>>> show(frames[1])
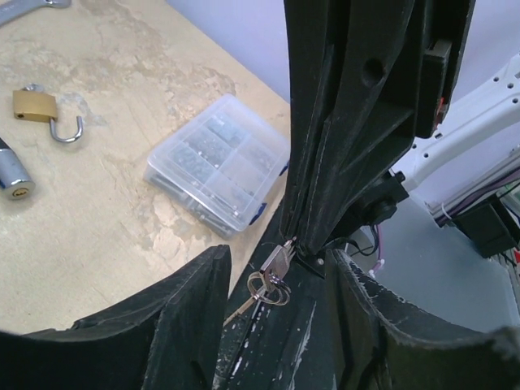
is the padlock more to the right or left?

Left.

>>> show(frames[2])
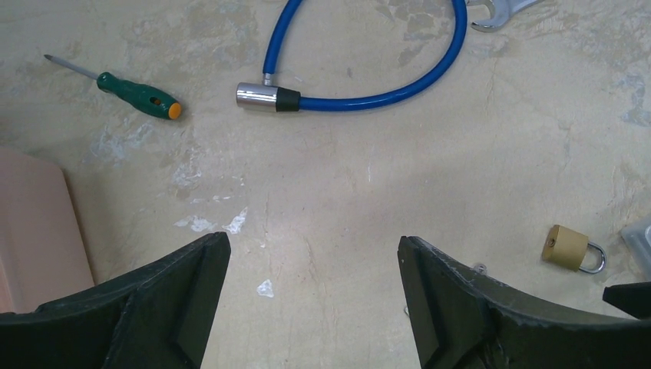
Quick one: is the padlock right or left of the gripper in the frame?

Right.

